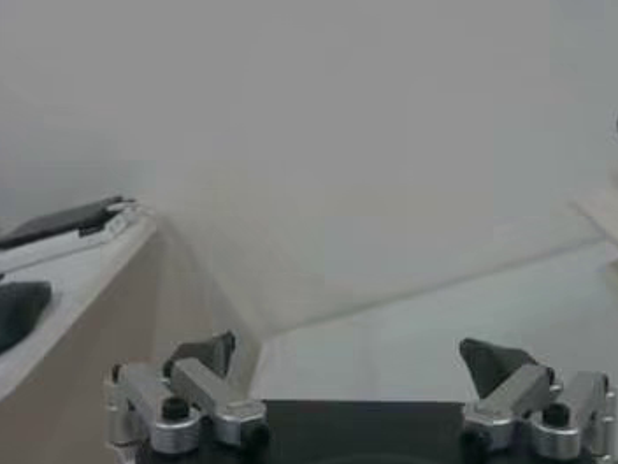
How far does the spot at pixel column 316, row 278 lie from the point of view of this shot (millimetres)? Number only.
722
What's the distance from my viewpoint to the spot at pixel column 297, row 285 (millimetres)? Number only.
729
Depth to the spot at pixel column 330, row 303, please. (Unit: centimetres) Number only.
73.0
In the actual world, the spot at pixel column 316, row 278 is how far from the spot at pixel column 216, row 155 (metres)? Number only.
0.193
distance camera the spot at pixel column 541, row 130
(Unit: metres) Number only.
0.622
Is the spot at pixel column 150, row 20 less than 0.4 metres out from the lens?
No.
